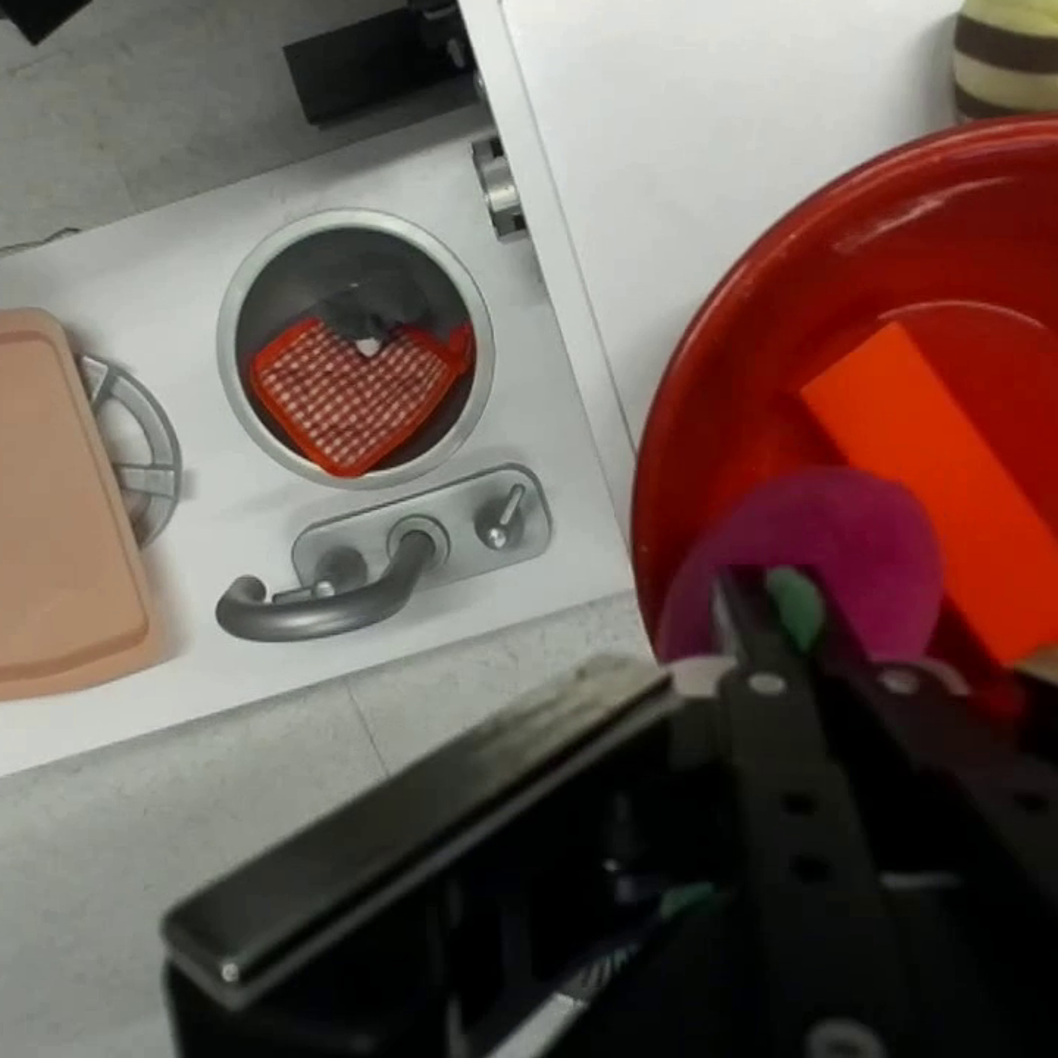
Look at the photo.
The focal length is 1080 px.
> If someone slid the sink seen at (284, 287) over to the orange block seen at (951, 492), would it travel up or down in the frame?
down
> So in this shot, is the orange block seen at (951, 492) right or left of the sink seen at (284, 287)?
right
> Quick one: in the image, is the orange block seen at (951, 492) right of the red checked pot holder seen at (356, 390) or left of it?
right
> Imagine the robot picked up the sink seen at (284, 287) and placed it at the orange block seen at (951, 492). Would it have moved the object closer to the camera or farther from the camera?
closer
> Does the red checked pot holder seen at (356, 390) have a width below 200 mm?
yes
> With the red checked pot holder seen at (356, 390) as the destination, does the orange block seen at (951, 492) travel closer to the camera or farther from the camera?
farther
